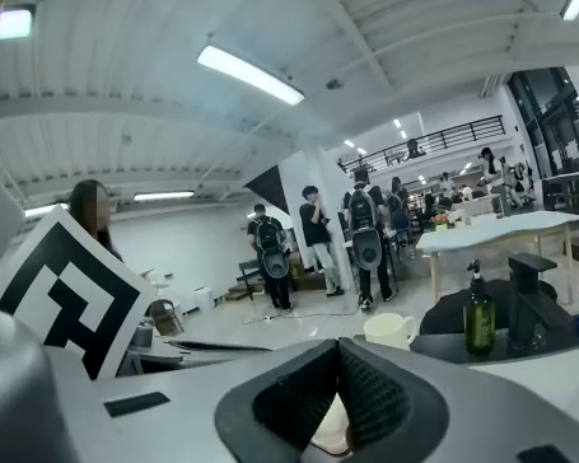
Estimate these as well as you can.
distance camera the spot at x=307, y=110 283 centimeters
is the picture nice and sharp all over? no, it's a bit soft and grainy, especially in the background.
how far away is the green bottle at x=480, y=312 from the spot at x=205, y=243 599 centimeters
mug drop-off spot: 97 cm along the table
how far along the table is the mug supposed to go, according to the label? the label says the mug should go 97 cm along the table.
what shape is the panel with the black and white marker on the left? square, tilted on an angle
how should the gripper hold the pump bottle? upright, around its body, without pressing the pump
